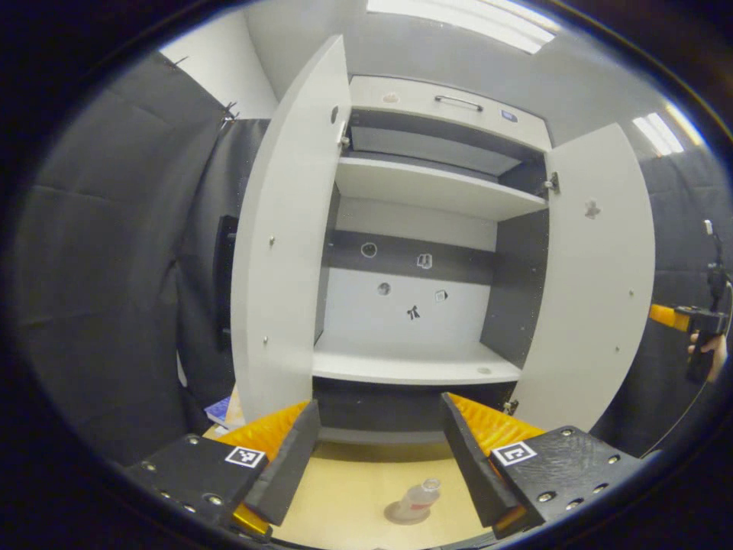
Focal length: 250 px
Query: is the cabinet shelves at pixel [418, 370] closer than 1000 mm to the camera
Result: yes
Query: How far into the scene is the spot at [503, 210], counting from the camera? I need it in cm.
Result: About 57.5 cm.
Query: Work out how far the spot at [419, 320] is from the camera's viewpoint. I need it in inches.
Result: Roughly 28.5 in from the viewpoint.
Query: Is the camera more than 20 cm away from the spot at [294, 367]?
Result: yes
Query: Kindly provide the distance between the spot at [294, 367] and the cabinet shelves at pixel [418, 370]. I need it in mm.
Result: roughly 299 mm
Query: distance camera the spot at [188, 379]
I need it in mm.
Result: Looks like 769 mm.
